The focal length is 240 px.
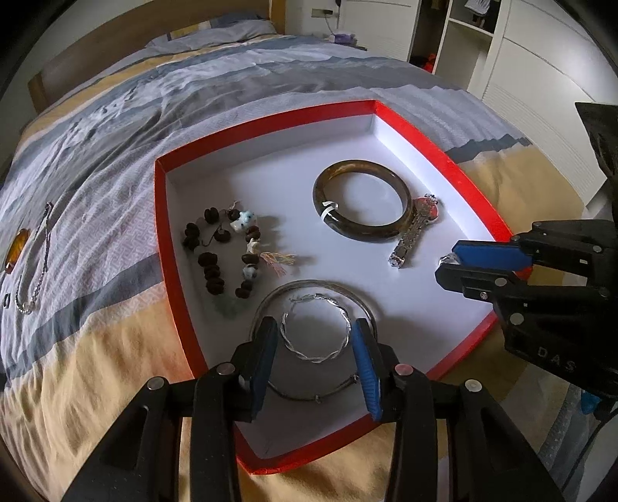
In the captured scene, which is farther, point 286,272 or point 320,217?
point 320,217

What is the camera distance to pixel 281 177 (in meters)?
0.178

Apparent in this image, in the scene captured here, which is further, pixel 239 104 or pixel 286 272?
pixel 239 104

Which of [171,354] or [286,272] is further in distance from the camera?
[286,272]

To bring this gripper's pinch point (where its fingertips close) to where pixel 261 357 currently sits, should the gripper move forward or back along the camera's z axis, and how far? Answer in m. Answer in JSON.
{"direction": "back", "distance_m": 0.047}

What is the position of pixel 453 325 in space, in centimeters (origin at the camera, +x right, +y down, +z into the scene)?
(8.9, 3.9, 13.0)

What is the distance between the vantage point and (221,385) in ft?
0.216

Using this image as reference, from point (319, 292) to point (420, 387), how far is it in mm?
82

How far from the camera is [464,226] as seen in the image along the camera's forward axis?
164mm

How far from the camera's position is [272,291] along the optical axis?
133 millimetres

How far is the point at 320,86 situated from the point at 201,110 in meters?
0.175

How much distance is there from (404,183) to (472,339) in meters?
0.138

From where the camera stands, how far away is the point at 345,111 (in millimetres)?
185

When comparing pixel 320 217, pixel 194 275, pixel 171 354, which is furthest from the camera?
pixel 320 217

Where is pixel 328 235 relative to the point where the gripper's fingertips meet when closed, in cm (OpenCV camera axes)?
(1.0, -5.3, 2.5)

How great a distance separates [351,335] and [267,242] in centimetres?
7.6

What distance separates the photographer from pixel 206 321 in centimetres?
11.9

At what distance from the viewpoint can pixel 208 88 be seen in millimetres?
302

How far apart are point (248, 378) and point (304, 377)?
0.165 ft

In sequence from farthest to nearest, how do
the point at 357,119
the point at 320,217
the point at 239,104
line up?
the point at 239,104 → the point at 357,119 → the point at 320,217

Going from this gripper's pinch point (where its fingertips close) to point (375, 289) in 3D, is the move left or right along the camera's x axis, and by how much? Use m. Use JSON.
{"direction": "right", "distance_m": 0.037}

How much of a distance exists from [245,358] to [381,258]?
10.5cm

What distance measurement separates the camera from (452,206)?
0.169 meters

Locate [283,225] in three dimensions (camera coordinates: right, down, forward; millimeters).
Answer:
(-20, -25, 157)

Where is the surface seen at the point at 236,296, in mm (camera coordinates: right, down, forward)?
(-44, 19, 130)

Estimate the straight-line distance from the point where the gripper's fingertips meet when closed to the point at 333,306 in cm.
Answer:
1.5

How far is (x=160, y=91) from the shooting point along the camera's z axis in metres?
0.343
